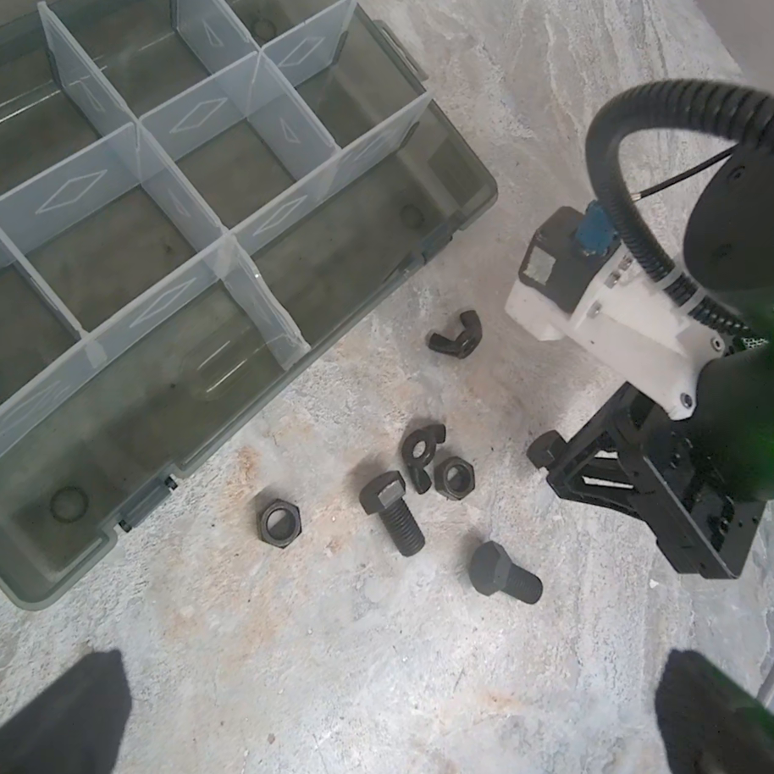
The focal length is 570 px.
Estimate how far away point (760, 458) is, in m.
0.22
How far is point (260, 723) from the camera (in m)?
0.27
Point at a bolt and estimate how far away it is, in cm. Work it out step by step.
Pixel: (496, 573)
Edges: (473, 554), (530, 603)
Span in pixels = √((530 − 473)² + (603 − 554)²) = 75 px
Actual span ≈ 4.2 cm
Depth = focal length × actual span / span in pixels = 570 × 4.2 / 75 = 31.9 cm
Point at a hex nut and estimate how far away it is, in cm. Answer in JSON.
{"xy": [281, 517], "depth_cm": 29.5}
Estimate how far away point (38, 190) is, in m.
0.24
